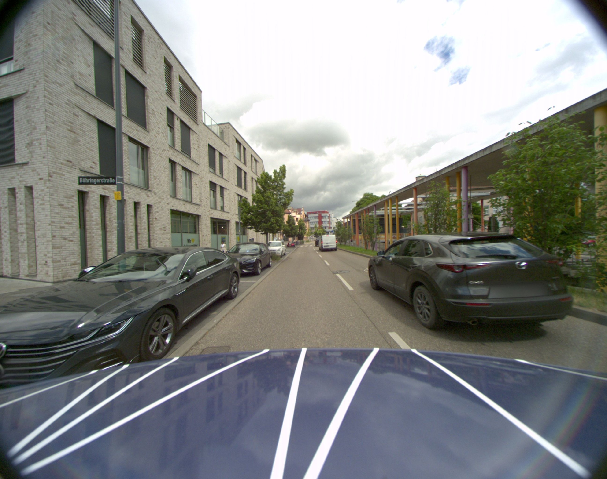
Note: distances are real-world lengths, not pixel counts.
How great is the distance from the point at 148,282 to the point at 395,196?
2365 centimetres

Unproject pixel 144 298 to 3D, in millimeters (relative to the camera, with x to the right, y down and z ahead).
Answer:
(-2197, 778, 2927)

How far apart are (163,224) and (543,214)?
1647cm

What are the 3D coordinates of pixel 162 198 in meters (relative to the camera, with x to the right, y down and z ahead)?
(-8.86, -2.68, 13.28)

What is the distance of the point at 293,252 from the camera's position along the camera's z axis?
26.4 metres

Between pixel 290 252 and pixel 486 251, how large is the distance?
24.7 meters

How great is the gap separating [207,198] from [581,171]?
20593 mm

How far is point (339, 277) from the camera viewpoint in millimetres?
8139

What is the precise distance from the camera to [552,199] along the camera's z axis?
4485 mm

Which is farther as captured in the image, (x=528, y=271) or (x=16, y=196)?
(x=16, y=196)

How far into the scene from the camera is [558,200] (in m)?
4.47

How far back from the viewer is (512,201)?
5433mm

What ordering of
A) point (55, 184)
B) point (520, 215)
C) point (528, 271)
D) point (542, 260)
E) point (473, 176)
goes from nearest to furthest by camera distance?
point (528, 271) < point (542, 260) < point (520, 215) < point (55, 184) < point (473, 176)

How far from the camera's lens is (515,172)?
5.22m

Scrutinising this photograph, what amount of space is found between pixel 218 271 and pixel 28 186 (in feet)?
28.8

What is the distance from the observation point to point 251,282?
8.42 m

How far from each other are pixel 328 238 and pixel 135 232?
17229mm

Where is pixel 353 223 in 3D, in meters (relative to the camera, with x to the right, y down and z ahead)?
(11.59, -4.41, 50.37)

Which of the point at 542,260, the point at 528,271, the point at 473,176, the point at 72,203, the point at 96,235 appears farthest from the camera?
the point at 473,176

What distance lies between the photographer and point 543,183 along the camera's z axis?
455 centimetres

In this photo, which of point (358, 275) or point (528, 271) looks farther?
point (358, 275)

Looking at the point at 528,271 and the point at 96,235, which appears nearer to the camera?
the point at 528,271

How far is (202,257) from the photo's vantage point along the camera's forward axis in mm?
4562
